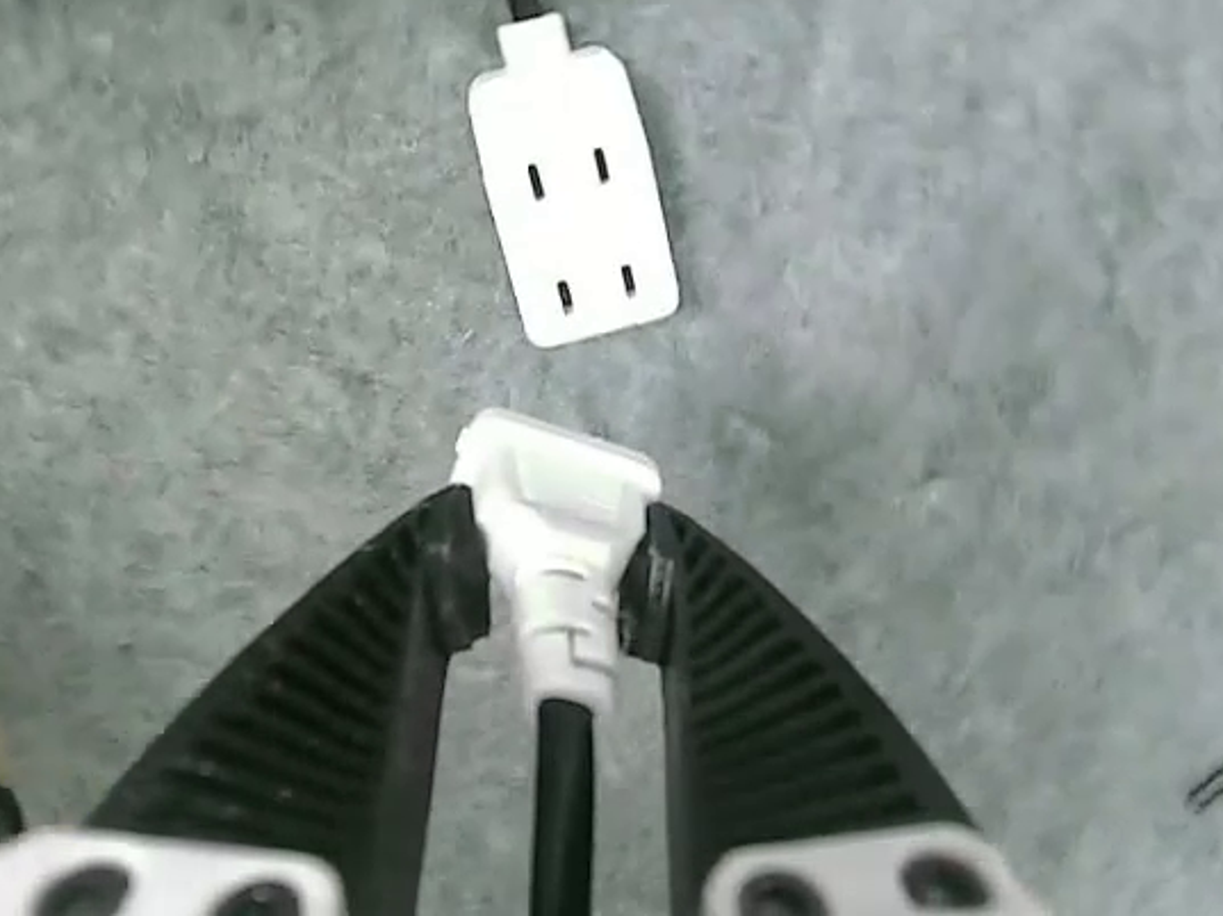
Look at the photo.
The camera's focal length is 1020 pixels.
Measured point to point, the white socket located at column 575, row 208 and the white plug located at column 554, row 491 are 0.07 metres apart.
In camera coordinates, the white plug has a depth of 0.13 metres.
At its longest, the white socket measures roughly 0.06 metres.
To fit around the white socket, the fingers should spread 0.03 metres.
